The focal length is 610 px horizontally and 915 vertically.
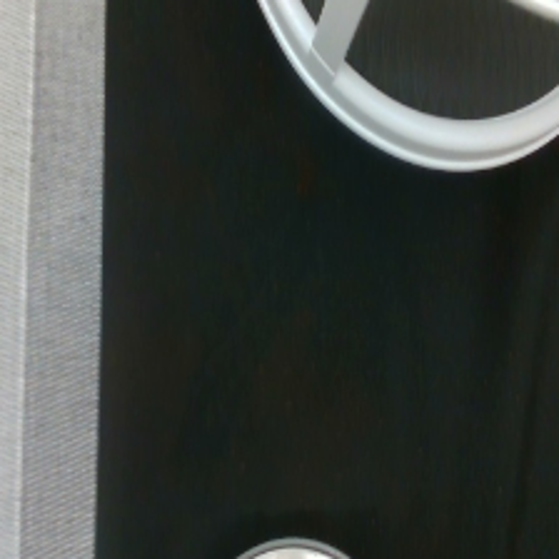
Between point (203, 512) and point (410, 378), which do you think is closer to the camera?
point (203, 512)

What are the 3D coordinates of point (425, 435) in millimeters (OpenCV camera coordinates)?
(87, 66, 389)

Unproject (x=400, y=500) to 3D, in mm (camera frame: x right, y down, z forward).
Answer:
(70, 91, 383)

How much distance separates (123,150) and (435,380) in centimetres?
21.7

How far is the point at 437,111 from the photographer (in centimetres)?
39.0

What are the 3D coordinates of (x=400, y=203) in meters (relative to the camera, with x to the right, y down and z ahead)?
(0.073, -0.033, 0.400)

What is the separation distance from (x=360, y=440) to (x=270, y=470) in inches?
2.27

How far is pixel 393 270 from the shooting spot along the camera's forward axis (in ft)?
1.297

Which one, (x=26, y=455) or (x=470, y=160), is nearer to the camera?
(x=26, y=455)

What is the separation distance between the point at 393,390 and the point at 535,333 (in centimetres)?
10.0

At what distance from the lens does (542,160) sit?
0.417 metres

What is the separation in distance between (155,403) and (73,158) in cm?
11.0

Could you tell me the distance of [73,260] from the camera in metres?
0.365

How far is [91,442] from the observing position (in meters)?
0.358

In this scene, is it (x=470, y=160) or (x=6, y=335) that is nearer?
(x=6, y=335)

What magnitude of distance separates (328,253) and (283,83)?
7.8cm

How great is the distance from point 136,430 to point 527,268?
0.261 metres

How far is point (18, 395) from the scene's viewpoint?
35.5 cm

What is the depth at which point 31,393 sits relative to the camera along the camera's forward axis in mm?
356

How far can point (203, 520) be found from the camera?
1.193 ft

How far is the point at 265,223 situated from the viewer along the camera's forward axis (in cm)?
38.5
